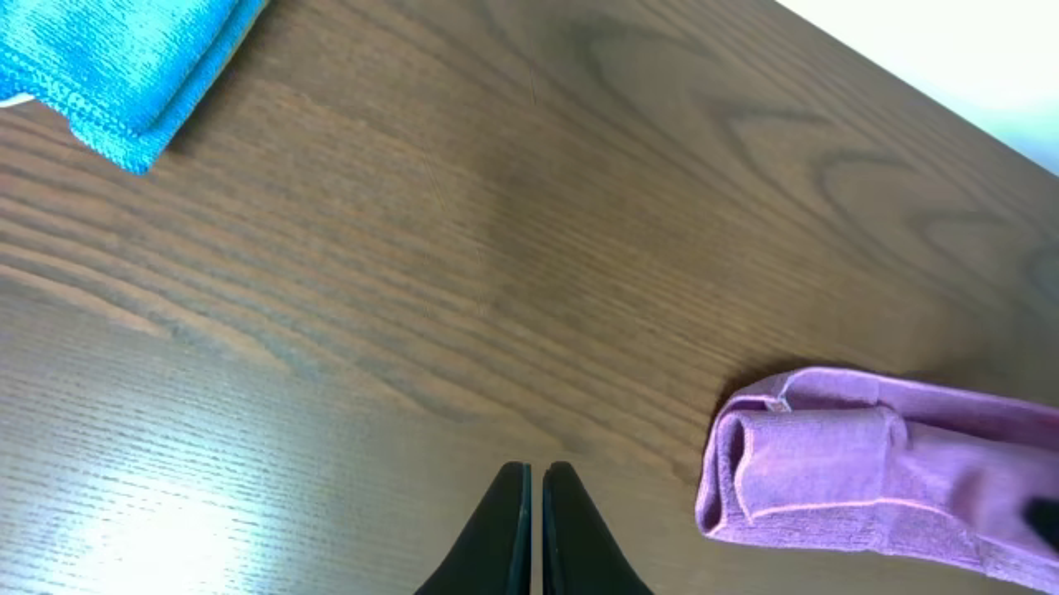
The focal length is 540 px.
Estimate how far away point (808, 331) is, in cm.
39.1
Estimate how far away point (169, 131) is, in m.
0.24
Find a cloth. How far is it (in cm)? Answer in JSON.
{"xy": [862, 461], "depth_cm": 37.0}
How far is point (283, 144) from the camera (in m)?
0.28
